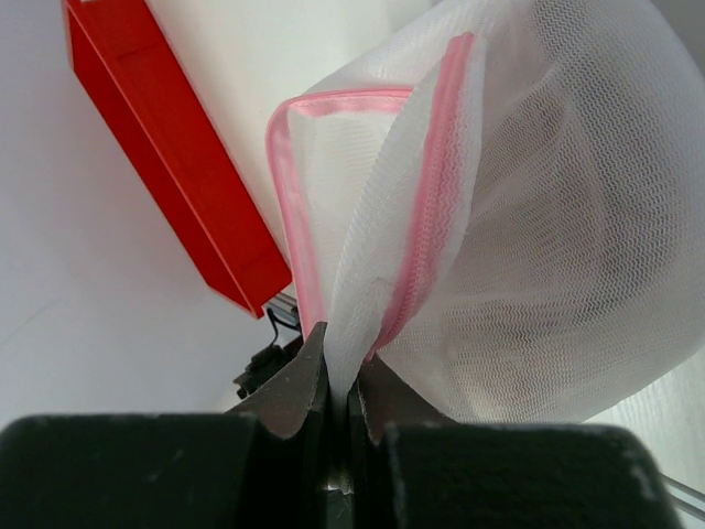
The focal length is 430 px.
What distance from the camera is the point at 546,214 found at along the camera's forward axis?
12.9 centimetres

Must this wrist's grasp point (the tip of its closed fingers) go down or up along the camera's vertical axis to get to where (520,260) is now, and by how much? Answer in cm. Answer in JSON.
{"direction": "up", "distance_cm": 2.3}

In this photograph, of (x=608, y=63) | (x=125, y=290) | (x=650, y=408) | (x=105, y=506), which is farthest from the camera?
(x=125, y=290)

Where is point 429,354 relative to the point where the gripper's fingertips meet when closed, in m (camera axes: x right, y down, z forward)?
(0.030, 0.010, 0.001)

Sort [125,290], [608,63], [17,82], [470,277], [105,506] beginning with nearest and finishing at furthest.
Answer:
1. [105,506]
2. [608,63]
3. [470,277]
4. [17,82]
5. [125,290]

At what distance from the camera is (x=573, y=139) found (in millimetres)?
120

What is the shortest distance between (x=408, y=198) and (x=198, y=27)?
0.433 m

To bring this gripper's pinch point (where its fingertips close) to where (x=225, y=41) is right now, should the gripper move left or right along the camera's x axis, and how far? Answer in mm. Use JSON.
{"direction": "left", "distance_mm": 115}

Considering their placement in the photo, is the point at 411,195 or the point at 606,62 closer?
the point at 411,195

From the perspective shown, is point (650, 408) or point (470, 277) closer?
point (470, 277)

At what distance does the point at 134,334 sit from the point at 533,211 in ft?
2.676

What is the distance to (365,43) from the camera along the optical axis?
0.843ft

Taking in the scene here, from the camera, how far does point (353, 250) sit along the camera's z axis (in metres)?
0.097

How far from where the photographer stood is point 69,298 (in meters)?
0.727

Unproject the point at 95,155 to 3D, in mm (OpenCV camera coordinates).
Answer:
(-430, -188, 714)

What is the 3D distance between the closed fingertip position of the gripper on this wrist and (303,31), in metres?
0.239

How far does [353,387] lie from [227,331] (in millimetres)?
844

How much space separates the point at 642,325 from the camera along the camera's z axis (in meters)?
0.125

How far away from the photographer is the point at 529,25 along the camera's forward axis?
0.391ft

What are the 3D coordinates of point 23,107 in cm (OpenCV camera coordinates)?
(-50.4, -24.6, 65.4)

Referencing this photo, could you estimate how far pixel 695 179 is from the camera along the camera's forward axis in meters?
0.111

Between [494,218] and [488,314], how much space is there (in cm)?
3.1

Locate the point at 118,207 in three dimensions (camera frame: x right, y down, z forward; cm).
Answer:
(-40.7, -10.5, 74.5)

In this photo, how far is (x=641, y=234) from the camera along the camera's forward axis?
116 mm

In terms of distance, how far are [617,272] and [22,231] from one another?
82.0 centimetres

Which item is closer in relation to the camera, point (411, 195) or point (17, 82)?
point (411, 195)

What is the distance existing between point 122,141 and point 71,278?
0.247 metres
